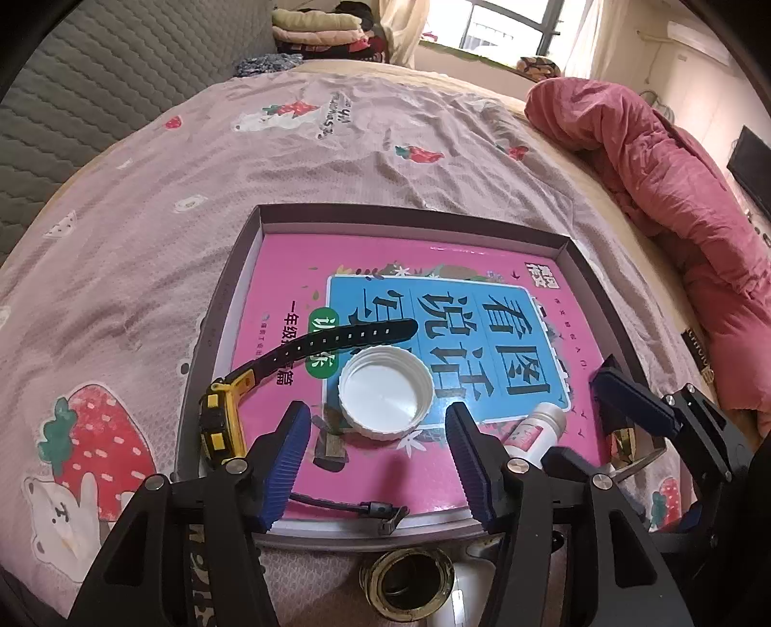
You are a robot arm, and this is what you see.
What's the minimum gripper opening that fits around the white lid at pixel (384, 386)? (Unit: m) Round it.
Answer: 0.05 metres.
